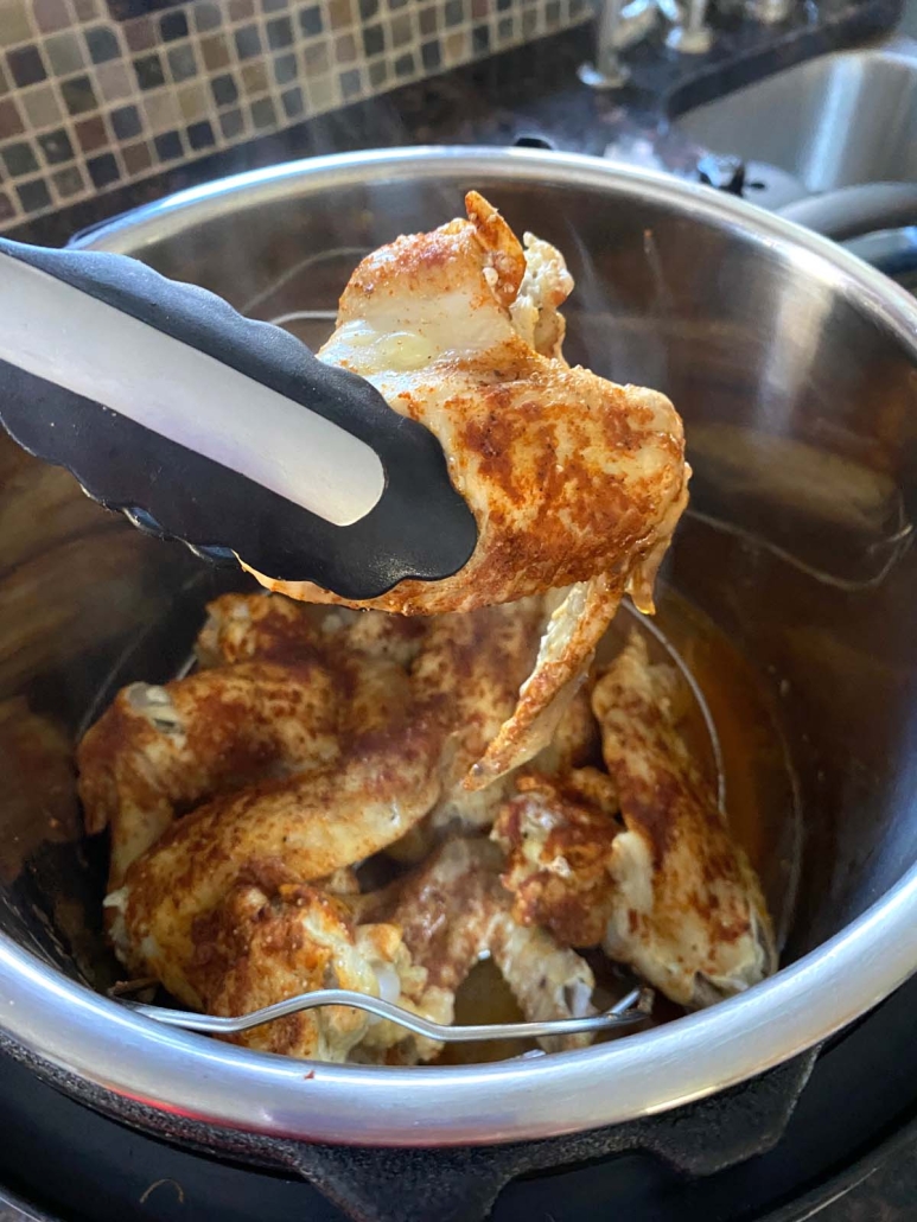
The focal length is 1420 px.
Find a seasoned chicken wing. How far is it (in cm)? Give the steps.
Pixel: (515, 446)
Opposite edges: (441, 231), (588, 661)
Size in pixels = √((588 - 441)² + (661 - 231)²) = 454 px
Physical size ≈ 10.0 cm
Depth = focal length · physical size / size in pixels = 1420 · 10.0 / 454 = 31.3 cm
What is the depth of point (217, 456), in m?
0.254
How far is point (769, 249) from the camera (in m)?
0.416
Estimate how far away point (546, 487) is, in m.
0.302
